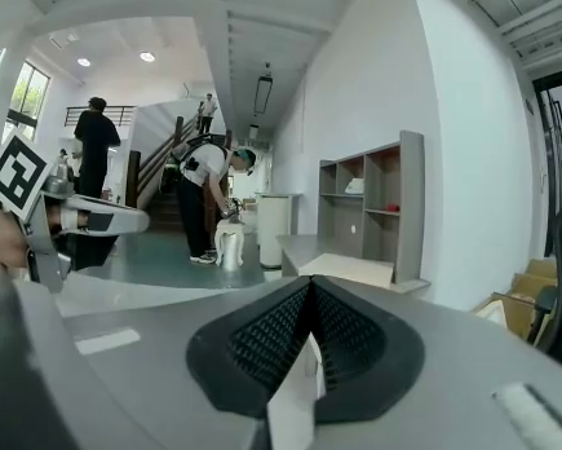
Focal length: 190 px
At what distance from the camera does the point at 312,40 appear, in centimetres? 161.7
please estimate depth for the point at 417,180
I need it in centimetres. 63.0
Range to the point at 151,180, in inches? 140.8
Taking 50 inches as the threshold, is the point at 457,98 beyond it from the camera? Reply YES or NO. NO
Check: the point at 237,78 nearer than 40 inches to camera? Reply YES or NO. NO
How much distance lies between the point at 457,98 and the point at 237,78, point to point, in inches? 122.0
